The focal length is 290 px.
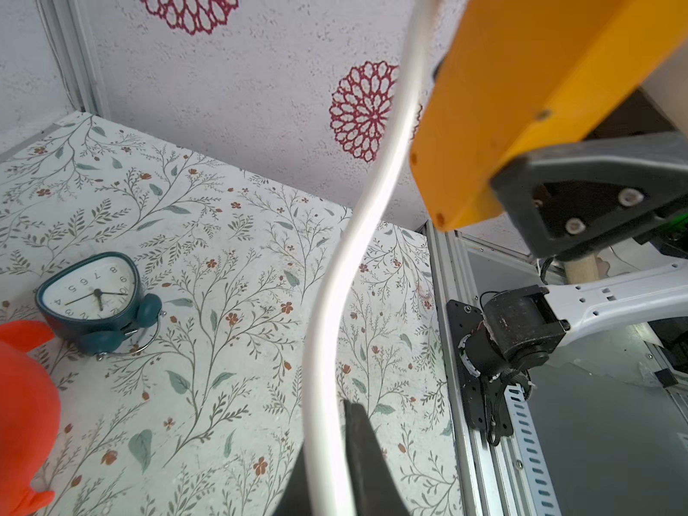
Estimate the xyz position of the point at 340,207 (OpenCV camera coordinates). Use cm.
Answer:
(-0.8, -9.8, 59.5)

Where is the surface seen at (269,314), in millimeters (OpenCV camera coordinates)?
(-103, 73, 403)

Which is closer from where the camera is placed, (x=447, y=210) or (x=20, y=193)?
(x=447, y=210)

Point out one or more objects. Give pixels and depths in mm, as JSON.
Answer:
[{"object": "teal alarm clock", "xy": [96, 299], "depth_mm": 294}]

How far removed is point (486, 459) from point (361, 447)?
1.339 ft

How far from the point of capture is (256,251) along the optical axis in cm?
45.9

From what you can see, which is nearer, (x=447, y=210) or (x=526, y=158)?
(x=526, y=158)

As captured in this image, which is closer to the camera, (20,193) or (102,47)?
(20,193)

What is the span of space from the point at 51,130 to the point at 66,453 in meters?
0.488

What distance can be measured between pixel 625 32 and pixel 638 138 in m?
0.052

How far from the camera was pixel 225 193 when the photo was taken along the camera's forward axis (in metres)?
0.514

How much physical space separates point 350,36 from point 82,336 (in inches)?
20.12

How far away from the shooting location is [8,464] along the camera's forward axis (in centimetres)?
22.1

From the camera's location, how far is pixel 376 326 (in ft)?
1.470

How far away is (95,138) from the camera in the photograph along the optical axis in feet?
1.638

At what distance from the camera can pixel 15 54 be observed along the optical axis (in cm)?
42.7

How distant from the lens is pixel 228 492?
0.277m

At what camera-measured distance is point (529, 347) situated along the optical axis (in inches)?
14.30
